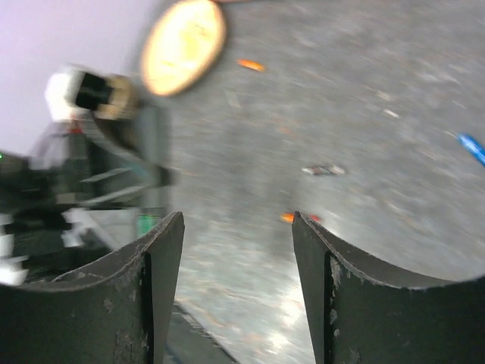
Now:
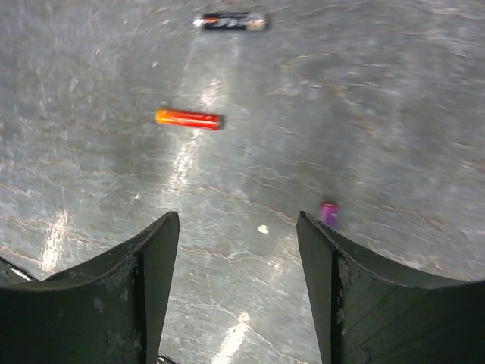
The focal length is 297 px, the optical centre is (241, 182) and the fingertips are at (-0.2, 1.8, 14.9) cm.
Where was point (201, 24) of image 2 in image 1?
[309, 171]
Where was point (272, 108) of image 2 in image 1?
[350, 212]
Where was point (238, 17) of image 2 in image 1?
[328, 168]
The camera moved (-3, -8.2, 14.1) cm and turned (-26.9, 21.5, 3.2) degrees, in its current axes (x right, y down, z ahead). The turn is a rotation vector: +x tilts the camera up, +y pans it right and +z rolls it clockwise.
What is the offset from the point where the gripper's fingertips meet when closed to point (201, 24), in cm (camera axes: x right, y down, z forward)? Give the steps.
Match in image 1: (309, 171)
Lens distortion: small, but the parallax is too slight for a reliable depth
Depth by eye ≈ 18.1 cm
Right of the camera = (x - centre x) * depth / focal length = (201 - 241) * 18.1 / 297 = -2.4 cm
Down from the camera = (y - centre y) * depth / focal length = (24 - 182) * 18.1 / 297 = -9.6 cm
Offset = (right, down, depth) - fingertips = (-2.4, -9.6, 18.1) - (-0.2, 1.8, 14.9) = (-2.2, -11.4, 3.2) cm
Is that point where the fingertips would close? no
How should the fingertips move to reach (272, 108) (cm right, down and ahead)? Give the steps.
Match in image 1: (350, 212)
Lens distortion: small
With the camera's turn undone = (350, 212) rotated by (26.9, -21.5, -3.2) degrees = (233, 65)
Disparity in y = 65 - 108 = -43 px
Pixels from centre = 65 - 182 = -117 px
Depth = (focal length * move down - pixels from centre * move ahead) / disparity = (297 * (-8.2) - (-117) * 14.1) / (-43) = (-2435.4 - (-1649.7)) / (-43) = -785.7 / (-43) = 18.3 cm
Right of the camera = (x - centre x) * depth / focal length = (272 - 241) * 18.3 / 297 = 1.9 cm
Down from the camera = (y - centre y) * depth / focal length = (108 - 182) * 18.3 / 297 = -4.6 cm
Offset = (right, down, depth) - fingertips = (1.9, -4.6, 18.3) - (-0.2, 1.8, 14.9) = (2.1, -6.4, 3.4) cm
Is that point where the fingertips would close? no
